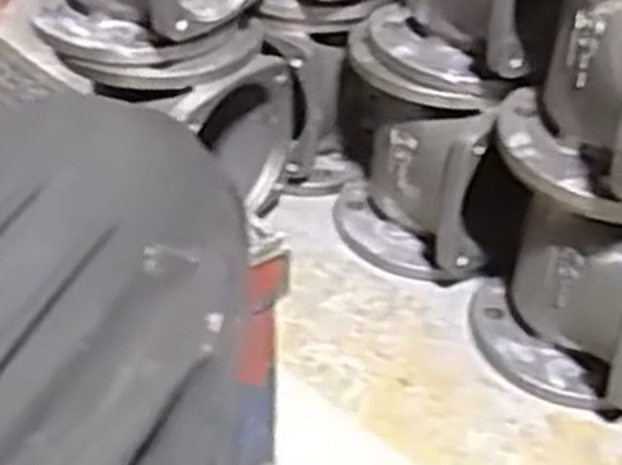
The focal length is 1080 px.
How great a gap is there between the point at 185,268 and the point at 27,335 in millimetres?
53

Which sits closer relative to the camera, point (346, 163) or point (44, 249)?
point (44, 249)

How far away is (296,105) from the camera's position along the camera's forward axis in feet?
3.354

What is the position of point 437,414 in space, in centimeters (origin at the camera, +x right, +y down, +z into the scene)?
(9.9, 14.1, 86.1)

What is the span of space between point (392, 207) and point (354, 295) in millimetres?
93

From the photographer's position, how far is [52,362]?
33.0cm

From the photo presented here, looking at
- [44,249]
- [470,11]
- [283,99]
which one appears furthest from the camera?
[283,99]

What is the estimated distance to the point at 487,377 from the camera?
890 millimetres

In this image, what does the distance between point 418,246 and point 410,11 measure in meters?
0.219

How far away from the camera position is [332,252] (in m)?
1.022

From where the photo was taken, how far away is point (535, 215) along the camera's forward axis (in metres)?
0.823

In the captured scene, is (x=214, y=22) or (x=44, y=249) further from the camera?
(x=214, y=22)

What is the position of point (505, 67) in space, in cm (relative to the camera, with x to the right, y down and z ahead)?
(15.1, -12.8, 82.6)

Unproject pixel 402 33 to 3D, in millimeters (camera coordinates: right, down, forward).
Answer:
(79, -173, 928)

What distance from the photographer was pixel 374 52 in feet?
3.036

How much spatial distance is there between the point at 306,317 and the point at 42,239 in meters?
0.634

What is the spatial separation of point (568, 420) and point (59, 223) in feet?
2.027

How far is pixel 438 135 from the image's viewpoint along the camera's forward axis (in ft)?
3.000

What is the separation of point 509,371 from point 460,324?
6.3cm

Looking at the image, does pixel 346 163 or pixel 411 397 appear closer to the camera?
pixel 411 397

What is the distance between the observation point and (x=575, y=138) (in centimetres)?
75.8

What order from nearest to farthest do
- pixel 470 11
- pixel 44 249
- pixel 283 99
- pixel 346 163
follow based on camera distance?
pixel 44 249 < pixel 470 11 < pixel 283 99 < pixel 346 163

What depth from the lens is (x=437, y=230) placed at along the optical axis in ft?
3.145
